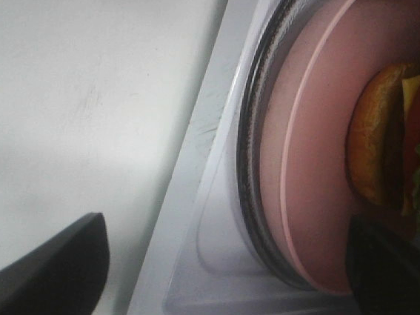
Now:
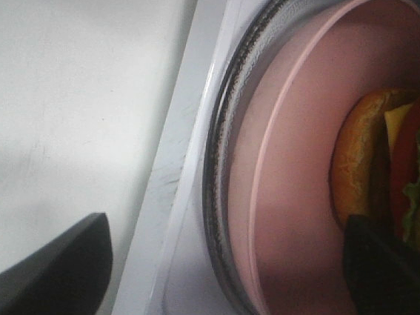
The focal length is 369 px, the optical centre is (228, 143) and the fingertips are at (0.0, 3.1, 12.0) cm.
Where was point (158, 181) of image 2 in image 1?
[195, 132]
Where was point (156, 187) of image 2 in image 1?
[194, 136]
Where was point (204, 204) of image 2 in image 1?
[237, 152]
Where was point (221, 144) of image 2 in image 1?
[255, 99]
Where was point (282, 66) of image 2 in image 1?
[314, 30]
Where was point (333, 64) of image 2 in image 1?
[357, 37]
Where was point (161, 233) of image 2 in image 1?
[199, 174]
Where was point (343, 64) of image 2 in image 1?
[365, 37]
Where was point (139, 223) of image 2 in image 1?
[177, 167]
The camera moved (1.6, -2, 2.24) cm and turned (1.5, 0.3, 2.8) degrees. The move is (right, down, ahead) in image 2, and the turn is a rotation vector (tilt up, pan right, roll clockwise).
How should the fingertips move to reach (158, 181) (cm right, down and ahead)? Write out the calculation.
Match in image 1: (195, 132)
Lens distortion: small
Corrected for the turn = (195, 132) rotated by (-1.5, -0.3, -2.8) degrees = (193, 143)
Disparity in y = 143 - 181 = -38 px
Pixels from centre = 143 - 143 = 0 px
Depth = (focal length * move down - pixels from centre * move ahead) / disparity = (369 * (-2) - 0 * 2.24) / (-38) = (-738 - 0) / (-38) = -738 / (-38) = 19.4 cm
Right of the camera = (x - centre x) * depth / focal length = (158 - 228) * 19.4 / 369 = -3.7 cm
Down from the camera = (y - centre y) * depth / focal length = (181 - 143) * 19.4 / 369 = 2.0 cm
From the fingertips = (right, down, depth) - fingertips = (-3.7, 2.0, 19.4) - (0.0, 3.1, 12.0) = (-3.7, -1.1, 7.4) cm
Would the fingertips close on that exact spot? no
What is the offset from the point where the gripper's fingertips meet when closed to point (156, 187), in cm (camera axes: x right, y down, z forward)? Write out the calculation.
Match in image 1: (194, 136)
Lens distortion: small
Corrected for the turn = (194, 136) rotated by (-1.5, -0.3, -2.8) degrees = (192, 147)
Disparity in y = 147 - 187 = -40 px
Pixels from centre = 147 - 143 = 4 px
Depth = (focal length * move down - pixels from centre * move ahead) / disparity = (369 * (-2) - 4 * 2.24) / (-40) = (-738 - 8.96) / (-40) = -746.96 / (-40) = 18.7 cm
Right of the camera = (x - centre x) * depth / focal length = (156 - 228) * 18.7 / 369 = -3.6 cm
Down from the camera = (y - centre y) * depth / focal length = (187 - 143) * 18.7 / 369 = 2.2 cm
From the fingertips = (right, down, depth) - fingertips = (-3.6, 2.2, 18.7) - (0.0, 3.1, 12.0) = (-3.6, -0.9, 6.7) cm
Would the fingertips close on that exact spot? no
